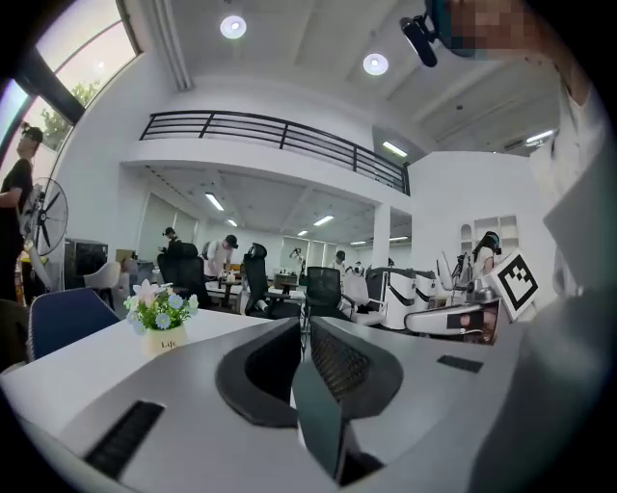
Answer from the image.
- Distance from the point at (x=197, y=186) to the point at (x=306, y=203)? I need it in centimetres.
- Somewhere around 292 centimetres.
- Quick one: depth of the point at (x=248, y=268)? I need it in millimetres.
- Depth: 1352 millimetres.
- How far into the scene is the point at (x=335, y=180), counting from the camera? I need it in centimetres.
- Its depth is about 237 centimetres.
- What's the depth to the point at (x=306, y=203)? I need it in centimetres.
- The camera is 375 centimetres from the point at (x=306, y=203).
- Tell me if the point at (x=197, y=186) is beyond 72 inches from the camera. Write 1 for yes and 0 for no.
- 1
